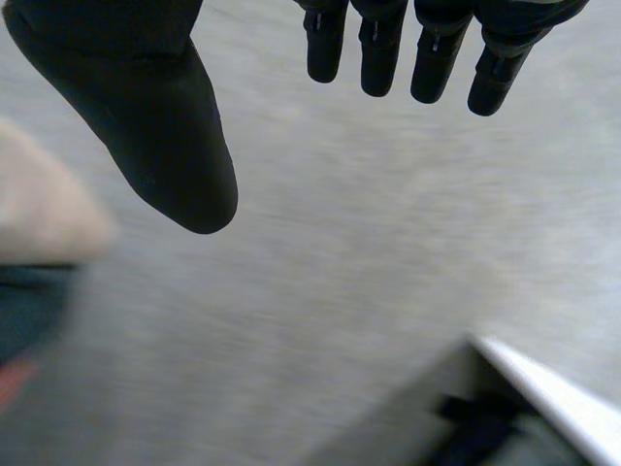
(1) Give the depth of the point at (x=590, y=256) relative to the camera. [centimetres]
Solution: Depth: 94.6 cm.
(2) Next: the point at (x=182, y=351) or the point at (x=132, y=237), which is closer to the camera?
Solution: Closer: the point at (x=132, y=237)
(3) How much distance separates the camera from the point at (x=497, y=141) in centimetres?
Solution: Approximately 76.6 cm.
